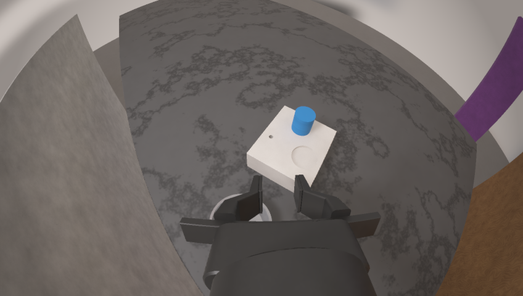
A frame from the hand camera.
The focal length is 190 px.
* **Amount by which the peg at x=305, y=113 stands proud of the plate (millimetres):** 30
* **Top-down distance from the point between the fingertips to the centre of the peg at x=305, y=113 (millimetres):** 120
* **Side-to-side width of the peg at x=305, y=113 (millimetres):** 28
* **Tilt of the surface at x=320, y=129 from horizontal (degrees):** 0
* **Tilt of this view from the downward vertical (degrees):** 33
